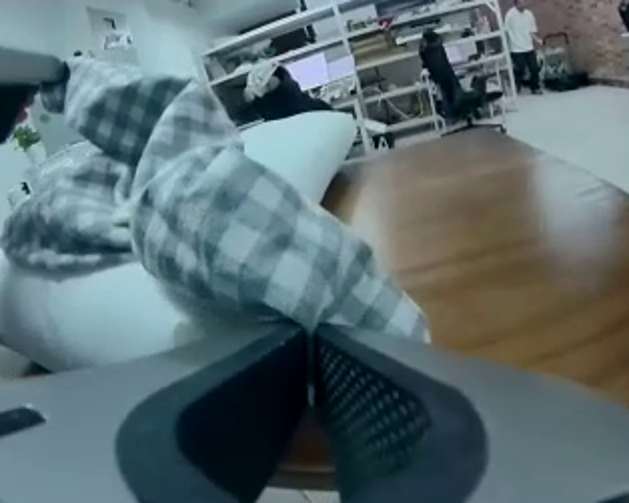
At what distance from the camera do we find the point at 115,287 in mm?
153

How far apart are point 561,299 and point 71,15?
2916 mm

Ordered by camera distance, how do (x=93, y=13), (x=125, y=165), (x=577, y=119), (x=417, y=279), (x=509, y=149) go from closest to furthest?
(x=125, y=165) → (x=417, y=279) → (x=509, y=149) → (x=93, y=13) → (x=577, y=119)

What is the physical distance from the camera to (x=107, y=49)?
171.5 cm

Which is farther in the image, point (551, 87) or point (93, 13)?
point (551, 87)

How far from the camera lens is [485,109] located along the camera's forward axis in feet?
9.303

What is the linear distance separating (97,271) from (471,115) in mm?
3029

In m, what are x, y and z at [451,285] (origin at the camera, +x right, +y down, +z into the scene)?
(0.113, 0.031, 0.243)

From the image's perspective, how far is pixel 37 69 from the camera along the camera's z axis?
0.556ft

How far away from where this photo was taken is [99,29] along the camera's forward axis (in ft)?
5.282

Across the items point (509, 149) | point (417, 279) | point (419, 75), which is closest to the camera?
point (417, 279)

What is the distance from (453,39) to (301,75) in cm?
180.3

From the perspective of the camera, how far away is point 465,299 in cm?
22.4

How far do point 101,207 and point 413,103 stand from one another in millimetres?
3923

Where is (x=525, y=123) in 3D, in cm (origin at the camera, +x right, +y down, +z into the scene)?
(219.5, -120.2, 252.6)

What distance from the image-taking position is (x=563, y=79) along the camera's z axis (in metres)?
3.123

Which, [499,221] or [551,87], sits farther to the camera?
[551,87]

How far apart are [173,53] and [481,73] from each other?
11.888 ft

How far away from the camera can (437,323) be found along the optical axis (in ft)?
0.706

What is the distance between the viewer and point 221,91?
354.0 cm

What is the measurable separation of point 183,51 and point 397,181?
386.2 centimetres

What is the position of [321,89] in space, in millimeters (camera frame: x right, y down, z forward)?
(82, -1732, 2913)

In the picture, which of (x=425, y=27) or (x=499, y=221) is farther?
(x=425, y=27)
